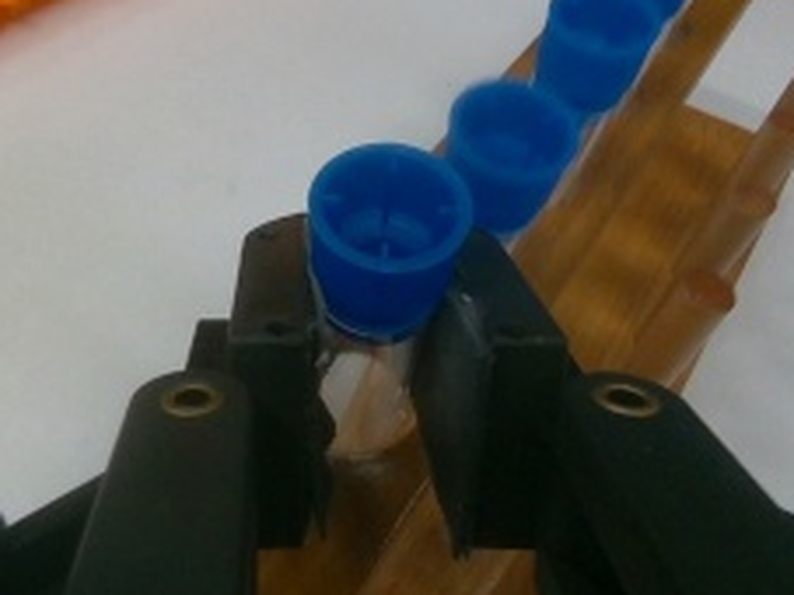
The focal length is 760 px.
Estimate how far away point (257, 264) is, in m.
0.090
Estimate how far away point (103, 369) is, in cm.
21.8
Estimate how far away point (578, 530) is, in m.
0.069
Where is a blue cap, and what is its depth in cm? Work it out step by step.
Pixel: (390, 197)
Edge pixels: (390, 145), (390, 337)
Size in pixels = 337 - 145 = 192 px
Physical size ≈ 2.1 cm
Depth = focal length · physical size / size in pixels = 760 · 2.1 / 192 = 8.3 cm
